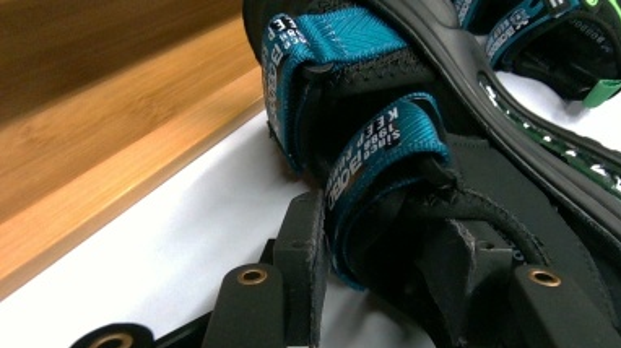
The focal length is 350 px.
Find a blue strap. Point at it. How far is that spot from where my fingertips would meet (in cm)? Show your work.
Where the fingertips would meet: at (374, 218), depth ≈ 11.4 cm
Blue strap: at (399, 135), depth ≈ 8.5 cm
Forward = object depth - fingertip depth = 8.5 - 11.4 = -2.9 cm
Right of the fingertips ≈ 0.3 cm
Down from the fingertips ≈ -2.2 cm
Straight-line distance = √(forward² + right² + down²) = √((-2.9)² + 0.3² + (-2.2)²) = 3.7 cm
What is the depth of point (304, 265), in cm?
7.4
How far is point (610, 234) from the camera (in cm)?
10.8
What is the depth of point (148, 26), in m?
0.215
